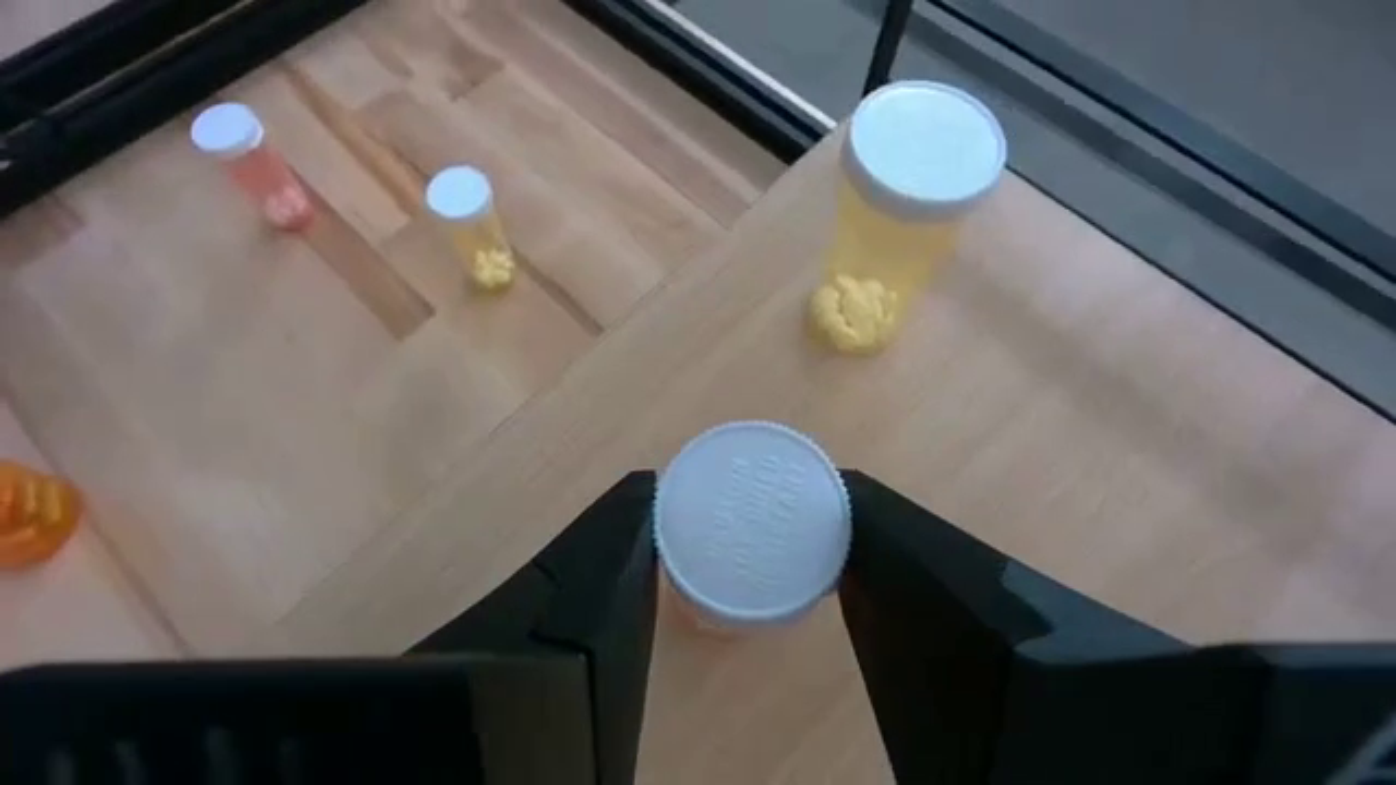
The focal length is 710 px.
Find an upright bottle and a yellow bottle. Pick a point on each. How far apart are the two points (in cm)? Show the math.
Upright bottle: pixel (751, 520), depth ≈ 9.3 cm
Yellow bottle: pixel (899, 208), depth ≈ 12.0 cm
Gap in the image plane ≈ 5.5 cm
Depth gap = 12.0 - 9.3 = 2.7 cm
Distance = √(gap in the image plane² + depth gap²) = √(5.5² + 2.7²) = 6.1 cm
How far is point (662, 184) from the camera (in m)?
0.372
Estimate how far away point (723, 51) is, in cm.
39.8
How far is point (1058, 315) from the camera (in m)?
0.176
